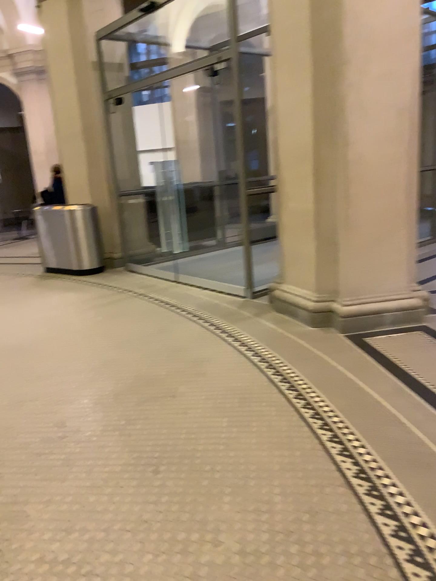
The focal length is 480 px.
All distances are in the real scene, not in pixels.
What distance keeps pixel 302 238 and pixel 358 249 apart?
20.2 inches

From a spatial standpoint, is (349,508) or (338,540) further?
(349,508)

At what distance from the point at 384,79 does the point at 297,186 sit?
1029 mm

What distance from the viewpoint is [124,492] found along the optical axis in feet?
7.17

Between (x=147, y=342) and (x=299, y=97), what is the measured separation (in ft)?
7.73

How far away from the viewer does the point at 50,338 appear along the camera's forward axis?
4.36 m

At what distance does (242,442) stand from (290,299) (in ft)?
6.82

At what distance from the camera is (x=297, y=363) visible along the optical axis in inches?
136

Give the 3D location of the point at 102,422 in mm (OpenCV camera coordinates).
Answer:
(-672, 809, 2824)

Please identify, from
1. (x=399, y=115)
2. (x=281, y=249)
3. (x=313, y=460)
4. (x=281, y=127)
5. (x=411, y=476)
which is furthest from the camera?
(x=281, y=249)

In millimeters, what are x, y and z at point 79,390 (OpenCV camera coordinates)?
(-933, 721, 3271)

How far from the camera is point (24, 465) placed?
2.46 m

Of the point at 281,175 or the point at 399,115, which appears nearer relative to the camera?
the point at 399,115

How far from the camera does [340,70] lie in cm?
360

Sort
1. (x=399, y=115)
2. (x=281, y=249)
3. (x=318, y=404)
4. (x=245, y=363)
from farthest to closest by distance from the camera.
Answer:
(x=281, y=249)
(x=399, y=115)
(x=245, y=363)
(x=318, y=404)

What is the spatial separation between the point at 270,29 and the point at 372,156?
1400 millimetres

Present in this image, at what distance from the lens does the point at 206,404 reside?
9.72 ft

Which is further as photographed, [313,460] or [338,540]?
[313,460]

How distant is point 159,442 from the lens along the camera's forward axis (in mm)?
2574

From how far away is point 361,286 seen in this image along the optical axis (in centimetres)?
404

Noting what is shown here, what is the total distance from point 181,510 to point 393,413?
1.32m

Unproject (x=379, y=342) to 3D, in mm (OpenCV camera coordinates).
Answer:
(1250, 452, 3717)

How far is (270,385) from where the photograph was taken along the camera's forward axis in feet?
10.3
